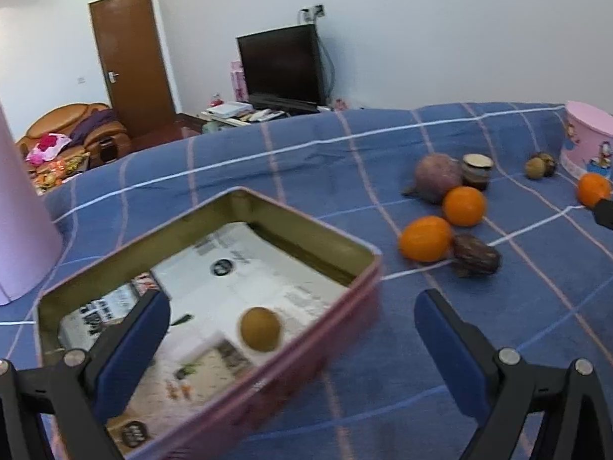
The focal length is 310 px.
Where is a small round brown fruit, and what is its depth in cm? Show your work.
Position in the image: (259, 326)
Endpoints: (238, 324), (280, 333)
Size in pixels = sqrt((280 - 238)^2 + (333 - 324)^2) = 43 px
Physical size: about 2.5 cm
Distance = focal length * physical size / size in pixels = 310 * 2.5 / 43 = 18.0 cm
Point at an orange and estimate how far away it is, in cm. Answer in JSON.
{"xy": [426, 239], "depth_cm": 20.8}
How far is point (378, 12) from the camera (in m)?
1.163
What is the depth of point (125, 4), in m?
2.997
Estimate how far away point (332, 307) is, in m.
0.141
